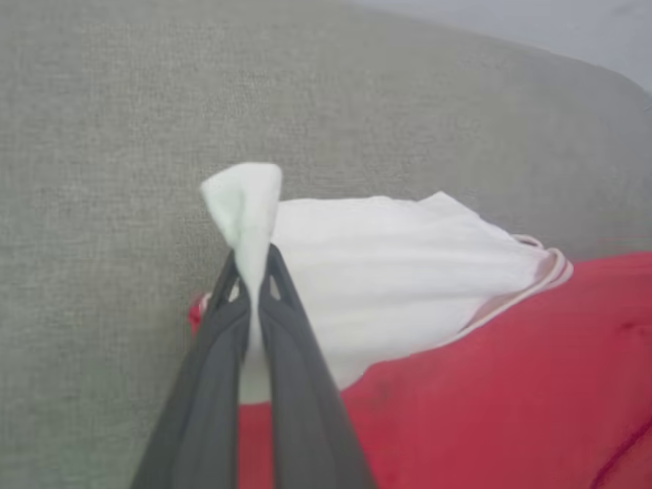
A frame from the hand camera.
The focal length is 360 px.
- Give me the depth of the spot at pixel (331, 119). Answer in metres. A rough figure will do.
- 0.24 m
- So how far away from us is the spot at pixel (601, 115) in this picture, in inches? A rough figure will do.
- 17 in
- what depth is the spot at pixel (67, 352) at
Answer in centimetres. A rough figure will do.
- 13 cm
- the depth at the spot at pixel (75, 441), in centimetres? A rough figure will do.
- 13 cm
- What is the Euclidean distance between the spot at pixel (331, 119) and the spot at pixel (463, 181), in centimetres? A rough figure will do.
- 11 cm
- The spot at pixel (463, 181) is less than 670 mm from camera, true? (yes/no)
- yes
